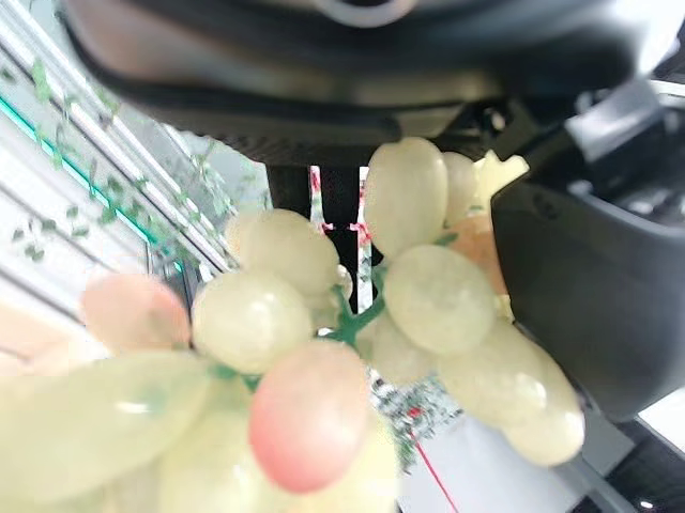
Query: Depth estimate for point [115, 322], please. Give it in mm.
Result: 73
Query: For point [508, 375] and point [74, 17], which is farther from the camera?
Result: point [508, 375]
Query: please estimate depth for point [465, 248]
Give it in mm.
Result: 76
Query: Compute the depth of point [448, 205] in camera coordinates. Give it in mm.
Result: 74
